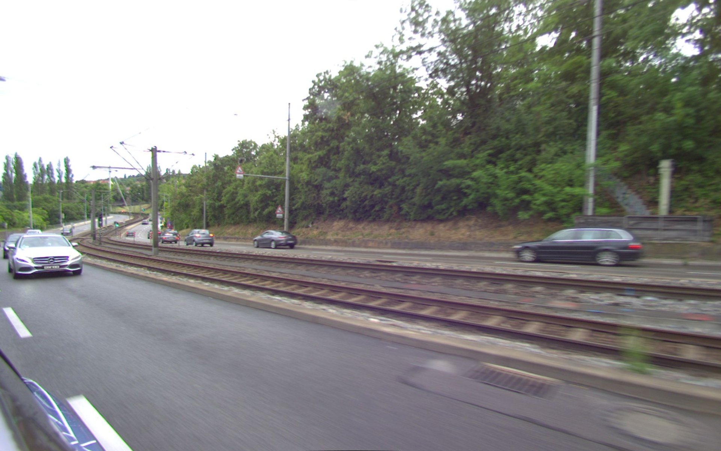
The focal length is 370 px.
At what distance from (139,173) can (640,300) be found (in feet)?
82.1

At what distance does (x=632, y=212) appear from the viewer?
54.5 ft

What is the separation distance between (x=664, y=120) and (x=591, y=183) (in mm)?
5158

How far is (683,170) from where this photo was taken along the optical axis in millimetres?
16874

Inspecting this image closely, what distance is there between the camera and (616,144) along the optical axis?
19200 millimetres

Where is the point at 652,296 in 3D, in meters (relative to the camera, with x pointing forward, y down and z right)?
(6.94, 1.30, 5.52)

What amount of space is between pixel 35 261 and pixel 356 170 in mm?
18610

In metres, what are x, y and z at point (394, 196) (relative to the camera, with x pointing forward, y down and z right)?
(25.44, -1.80, 2.66)

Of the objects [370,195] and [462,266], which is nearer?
[462,266]

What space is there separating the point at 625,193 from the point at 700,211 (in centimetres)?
304

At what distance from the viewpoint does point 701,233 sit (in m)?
14.2

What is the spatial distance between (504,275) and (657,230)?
24.2 ft

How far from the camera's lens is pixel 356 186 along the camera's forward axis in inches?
1068

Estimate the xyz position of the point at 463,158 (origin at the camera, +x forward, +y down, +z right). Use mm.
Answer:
(20412, -3476, 5926)

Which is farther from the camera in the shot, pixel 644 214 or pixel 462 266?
pixel 644 214

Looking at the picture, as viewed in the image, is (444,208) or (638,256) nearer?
(638,256)

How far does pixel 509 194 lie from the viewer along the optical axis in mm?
19173

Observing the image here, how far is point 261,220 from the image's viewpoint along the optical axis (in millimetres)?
38182

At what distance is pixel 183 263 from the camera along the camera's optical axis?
16461mm

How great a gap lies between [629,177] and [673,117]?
3484 millimetres

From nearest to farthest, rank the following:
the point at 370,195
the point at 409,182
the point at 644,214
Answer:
the point at 644,214 < the point at 409,182 < the point at 370,195

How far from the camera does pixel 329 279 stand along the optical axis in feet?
37.1

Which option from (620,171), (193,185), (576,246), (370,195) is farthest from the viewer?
(193,185)
